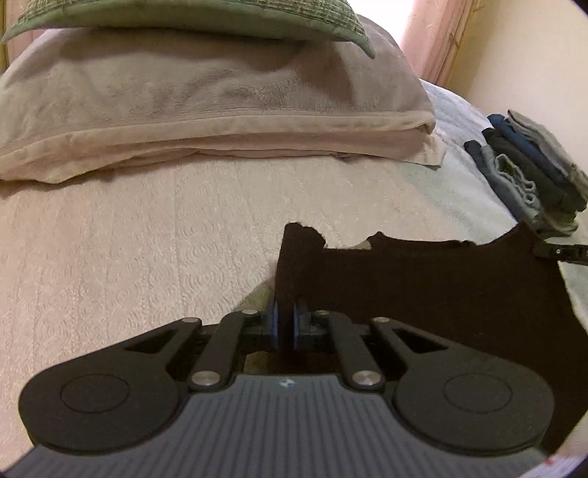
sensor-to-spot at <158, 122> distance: 0.243m
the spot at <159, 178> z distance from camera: 0.273m
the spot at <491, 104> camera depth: 1.385m
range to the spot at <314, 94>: 0.303m
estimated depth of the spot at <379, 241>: 0.236m
